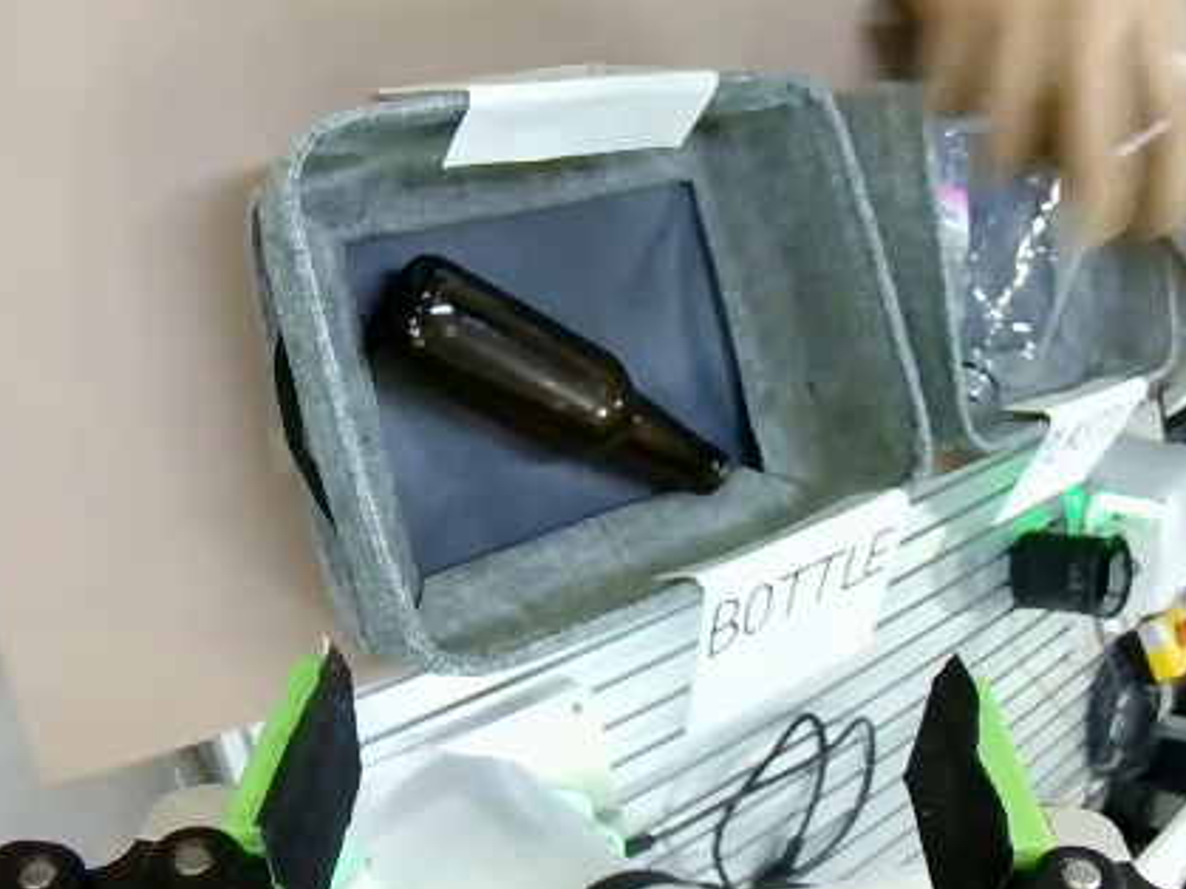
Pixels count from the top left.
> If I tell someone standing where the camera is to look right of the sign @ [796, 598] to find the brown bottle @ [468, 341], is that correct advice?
No
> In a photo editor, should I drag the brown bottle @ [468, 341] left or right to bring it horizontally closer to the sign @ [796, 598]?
Right
